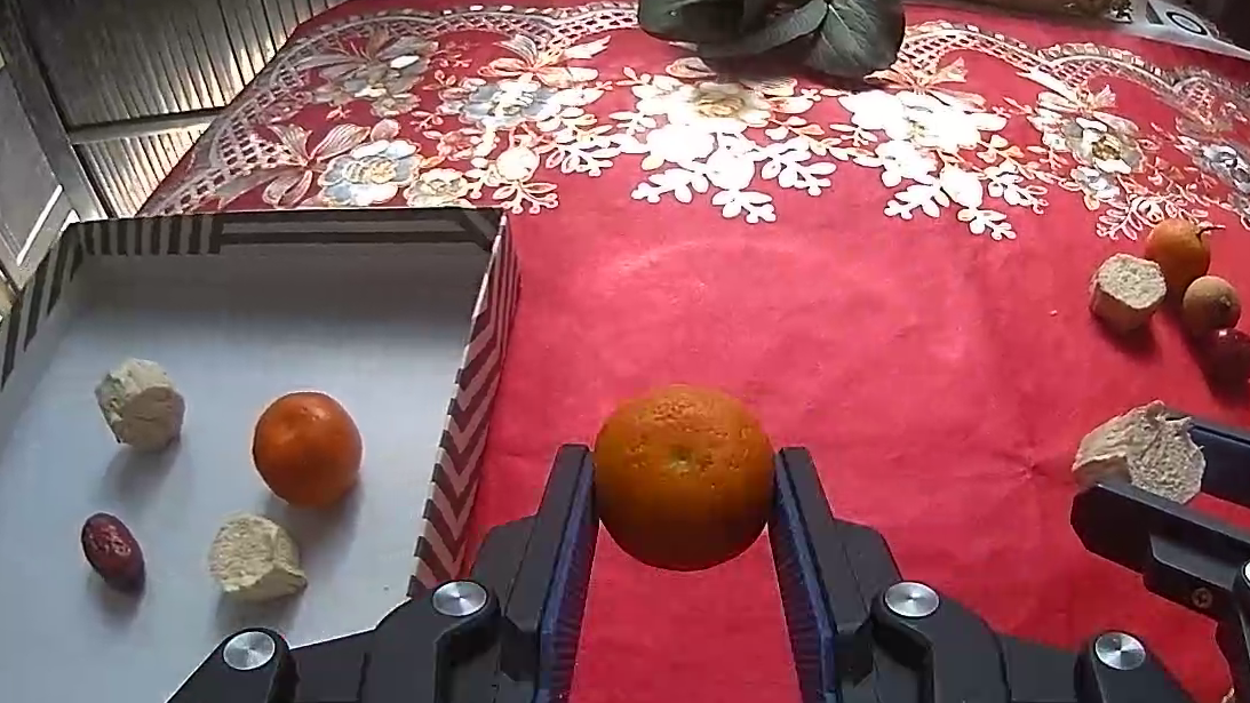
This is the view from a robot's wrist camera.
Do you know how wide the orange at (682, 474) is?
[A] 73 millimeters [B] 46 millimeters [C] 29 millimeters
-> C
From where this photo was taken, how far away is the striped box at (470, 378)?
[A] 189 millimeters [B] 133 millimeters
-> A
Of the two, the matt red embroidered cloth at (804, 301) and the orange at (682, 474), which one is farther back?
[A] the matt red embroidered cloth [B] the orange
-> A
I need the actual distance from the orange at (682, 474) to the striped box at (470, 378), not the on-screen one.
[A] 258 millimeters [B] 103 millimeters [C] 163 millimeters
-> B
